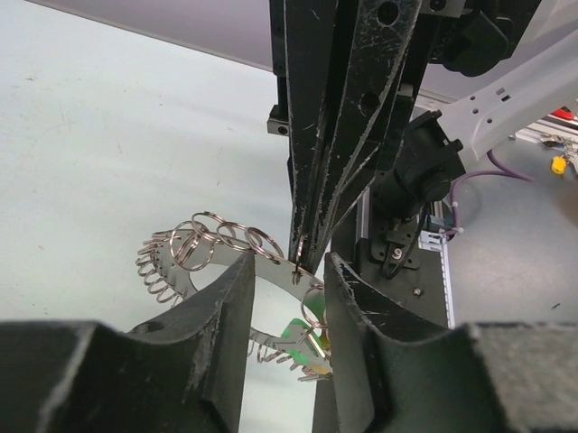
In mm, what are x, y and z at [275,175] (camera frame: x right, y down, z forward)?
(-24, -63, 505)

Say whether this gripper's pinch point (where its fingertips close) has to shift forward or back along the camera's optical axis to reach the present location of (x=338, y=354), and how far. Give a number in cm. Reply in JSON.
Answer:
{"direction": "back", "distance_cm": 4.2}

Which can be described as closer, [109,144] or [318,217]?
[318,217]

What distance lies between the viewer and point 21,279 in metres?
0.359

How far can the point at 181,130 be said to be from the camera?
0.509 metres

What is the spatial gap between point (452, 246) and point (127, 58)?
1.900 feet

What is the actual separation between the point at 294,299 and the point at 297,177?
284 millimetres

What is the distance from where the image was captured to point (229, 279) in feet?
0.372

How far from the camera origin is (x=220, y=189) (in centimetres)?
47.2

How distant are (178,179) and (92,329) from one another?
45.3cm

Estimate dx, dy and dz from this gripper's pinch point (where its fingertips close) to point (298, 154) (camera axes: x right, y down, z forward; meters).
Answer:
(0.005, -0.046, 0.003)

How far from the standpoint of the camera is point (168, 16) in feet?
2.053

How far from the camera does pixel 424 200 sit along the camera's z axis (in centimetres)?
42.0

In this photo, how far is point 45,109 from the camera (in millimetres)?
474

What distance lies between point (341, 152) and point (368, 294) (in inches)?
2.72

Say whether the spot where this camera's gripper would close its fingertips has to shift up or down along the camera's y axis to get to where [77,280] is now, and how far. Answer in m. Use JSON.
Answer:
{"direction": "down", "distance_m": 0.048}

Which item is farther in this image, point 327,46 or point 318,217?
point 318,217

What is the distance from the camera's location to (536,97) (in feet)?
1.137

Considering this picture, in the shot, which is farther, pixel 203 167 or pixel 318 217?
pixel 203 167

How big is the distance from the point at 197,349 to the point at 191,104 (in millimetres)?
536

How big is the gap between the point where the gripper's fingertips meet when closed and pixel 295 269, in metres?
0.014

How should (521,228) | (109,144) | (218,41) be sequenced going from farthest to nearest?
(218,41) > (521,228) > (109,144)

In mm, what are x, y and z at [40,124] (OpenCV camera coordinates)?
(-331, -124, 459)

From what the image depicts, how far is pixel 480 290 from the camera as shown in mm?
479

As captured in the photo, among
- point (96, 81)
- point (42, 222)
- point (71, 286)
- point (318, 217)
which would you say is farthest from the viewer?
point (96, 81)

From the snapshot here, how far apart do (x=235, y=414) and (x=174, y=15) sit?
0.697 m

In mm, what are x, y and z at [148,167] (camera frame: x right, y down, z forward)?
(-189, -69, 464)
